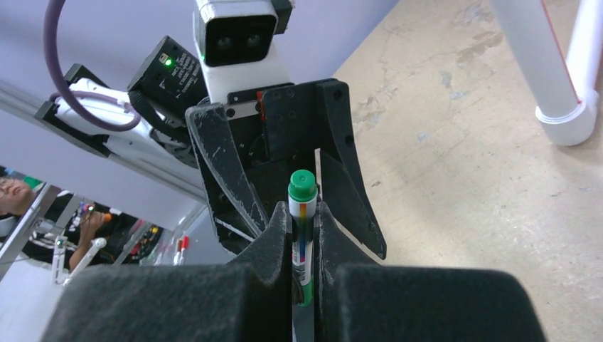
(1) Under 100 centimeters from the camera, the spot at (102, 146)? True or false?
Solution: true
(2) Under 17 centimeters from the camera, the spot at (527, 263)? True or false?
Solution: false
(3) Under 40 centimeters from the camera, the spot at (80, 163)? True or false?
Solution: false
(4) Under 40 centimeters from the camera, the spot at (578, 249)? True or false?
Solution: true
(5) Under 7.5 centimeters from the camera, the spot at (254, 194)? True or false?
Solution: false
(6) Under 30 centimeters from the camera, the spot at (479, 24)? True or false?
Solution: false
